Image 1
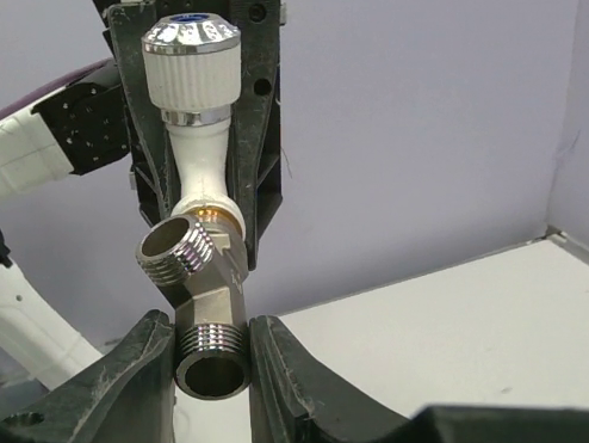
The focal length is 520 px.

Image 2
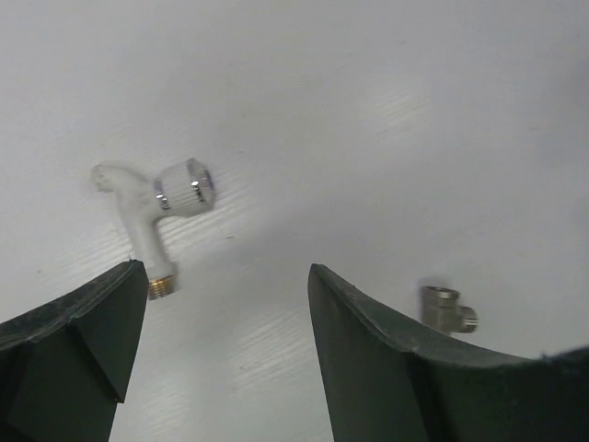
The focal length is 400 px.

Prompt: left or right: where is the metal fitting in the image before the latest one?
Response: left

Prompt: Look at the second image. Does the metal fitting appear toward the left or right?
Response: right

